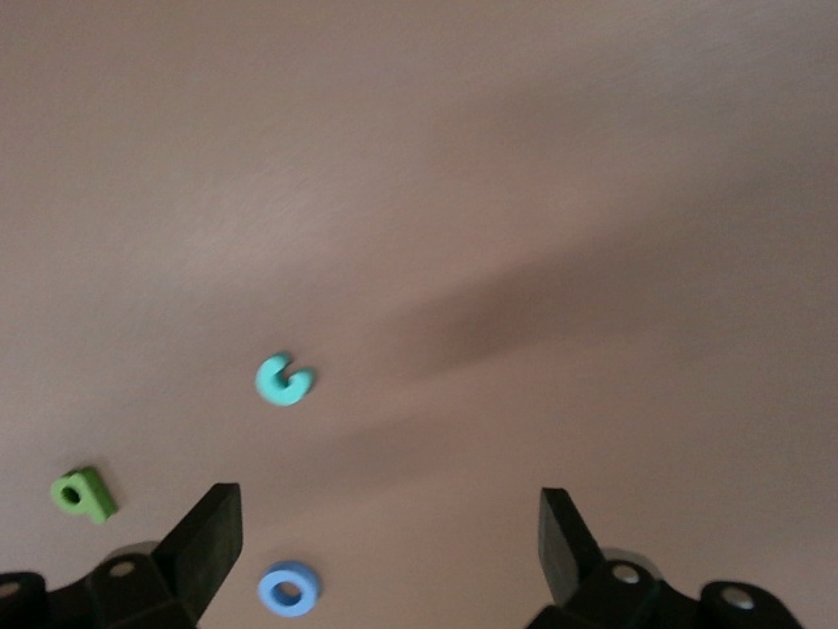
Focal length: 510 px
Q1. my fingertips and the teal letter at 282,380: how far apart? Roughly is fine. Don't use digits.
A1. one hundred twenty-two millimetres

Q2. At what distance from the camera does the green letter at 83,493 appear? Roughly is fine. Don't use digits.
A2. two hundred eighty-five millimetres

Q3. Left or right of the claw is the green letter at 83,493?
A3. left

